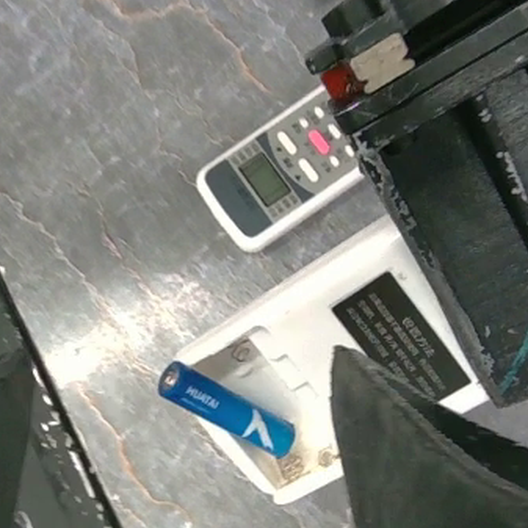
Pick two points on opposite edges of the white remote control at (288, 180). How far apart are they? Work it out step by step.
Real size: about 5.4 cm
Opposite edges: (254, 131), (311, 214)
Apparent size = sqrt((311 - 254)^2 + (214 - 131)^2) = 101 px
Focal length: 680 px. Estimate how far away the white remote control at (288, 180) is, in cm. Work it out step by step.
Distance from the camera = focal length * real size / apparent size = 680 * 5.4 / 101 = 36.4 cm
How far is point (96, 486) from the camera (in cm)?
35.9
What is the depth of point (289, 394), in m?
0.183
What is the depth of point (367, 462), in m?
0.117
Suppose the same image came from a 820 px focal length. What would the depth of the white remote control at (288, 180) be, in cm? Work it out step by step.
Distance from the camera = focal length * real size / apparent size = 820 * 5.4 / 101 = 43.8 cm
